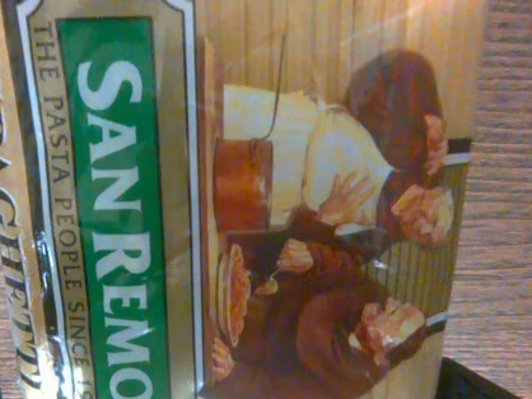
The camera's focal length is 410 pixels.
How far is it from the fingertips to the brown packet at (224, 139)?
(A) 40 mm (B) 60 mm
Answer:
B
